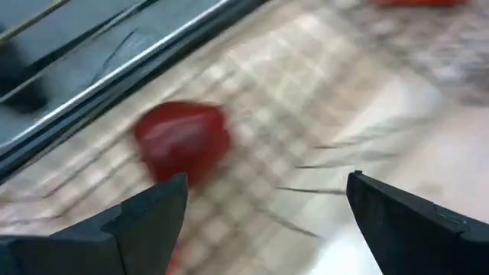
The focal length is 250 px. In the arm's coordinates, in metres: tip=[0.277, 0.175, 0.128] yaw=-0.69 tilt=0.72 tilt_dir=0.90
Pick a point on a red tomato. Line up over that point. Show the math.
Red tomato: pixel (182, 136)
Going straight down, the gripper lands at: (260, 211)
Offset right in the picture ≈ -0.061 m
Offset up in the picture ≈ 0.049 m
Picture right, in the arm's axes = (cos(yaw), sin(yaw)) = (cos(-0.69), sin(-0.69)) = (0.771, -0.637)
Picture up, in the arm's axes = (-sin(yaw), cos(yaw)) = (0.637, 0.771)
Move = offset right × picture right + offset up × picture up = -0.061 × (0.771, -0.637) + 0.049 × (0.637, 0.771) = (-0.016, 0.077) m
Goal = tip + move = (0.277, 0.175) + (-0.016, 0.077) = (0.261, 0.252) m
Distance to move = √((-0.016)² + 0.077²) = 0.079 m
Already lined up (within 0.02 m)? 0.079 ≥ 0.02, so no
